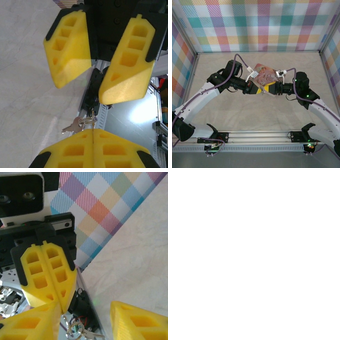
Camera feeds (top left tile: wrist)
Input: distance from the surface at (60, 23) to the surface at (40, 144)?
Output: approx. 318 millimetres
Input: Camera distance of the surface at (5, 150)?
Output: approx. 298 millimetres
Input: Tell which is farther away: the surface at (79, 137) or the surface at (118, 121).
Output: the surface at (118, 121)
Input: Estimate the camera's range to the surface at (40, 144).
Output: approx. 345 millimetres
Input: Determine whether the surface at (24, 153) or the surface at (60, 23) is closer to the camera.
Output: the surface at (60, 23)
